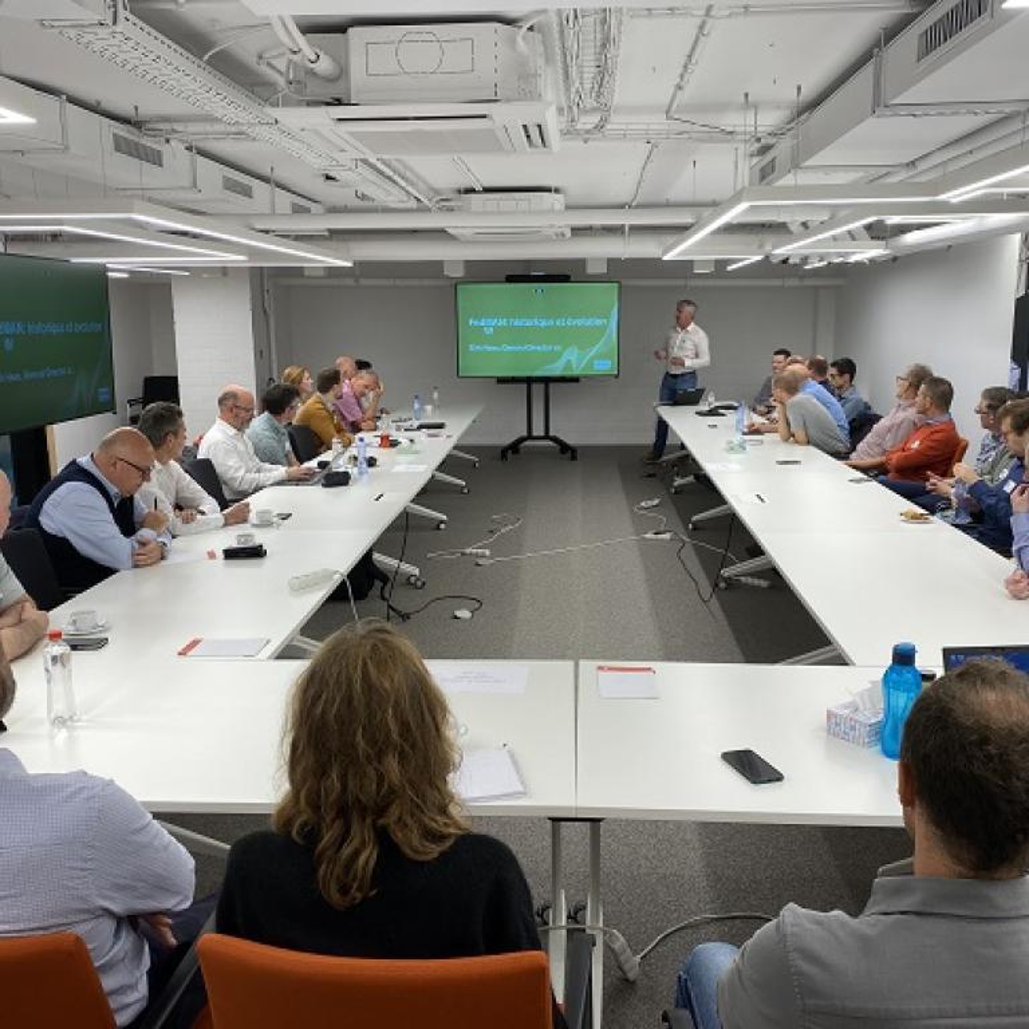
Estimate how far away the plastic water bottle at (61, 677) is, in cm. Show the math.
Opposite edges: (54, 628), (61, 727)
Actual size parallel to the image plane ≈ 25.4 cm
Apparent size = √((61 - 54)² + (727 - 628)²) = 99 px
Focal length ≈ 1030 px
Distance from the camera = focal length × actual size / apparent size = 1030 × 25.4 / 99 = 264.3 cm
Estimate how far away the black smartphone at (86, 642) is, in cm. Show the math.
Opposite edges: (64, 641), (108, 641)
Actual size parallel to the image plane ≈ 13.8 cm
Apparent size = 108 - 64 = 44 px
Distance from the camera = focal length × actual size / apparent size = 1030 × 13.8 / 44 = 323.0 cm
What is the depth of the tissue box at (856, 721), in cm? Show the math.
Opposite edges: (826, 724), (880, 724)
Actual size parallel to the image plane ≈ 13.1 cm
Apparent size = 880 - 826 = 54 px
Distance from the camera = focal length × actual size / apparent size = 1030 × 13.1 / 54 = 249.9 cm
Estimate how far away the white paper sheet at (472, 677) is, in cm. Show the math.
Opposite edges: (432, 674), (529, 675)
Actual size parallel to the image plane ≈ 27.3 cm
Apparent size = √((529 - 432)² + (675 - 674)²) = 97 px
Distance from the camera = focal length × actual size / apparent size = 1030 × 27.3 / 97 = 289.9 cm
